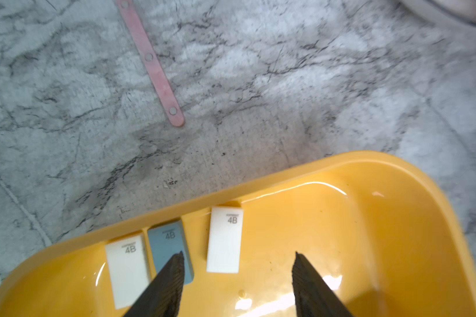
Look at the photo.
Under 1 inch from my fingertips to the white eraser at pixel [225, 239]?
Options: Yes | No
No
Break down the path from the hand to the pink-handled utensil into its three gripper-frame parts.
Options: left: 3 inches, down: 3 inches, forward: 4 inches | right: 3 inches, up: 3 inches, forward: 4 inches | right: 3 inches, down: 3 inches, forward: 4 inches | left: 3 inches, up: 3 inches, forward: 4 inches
left: 3 inches, up: 3 inches, forward: 4 inches
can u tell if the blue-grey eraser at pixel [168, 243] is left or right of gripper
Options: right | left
left
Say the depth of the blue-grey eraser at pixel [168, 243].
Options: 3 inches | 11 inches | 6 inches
6 inches
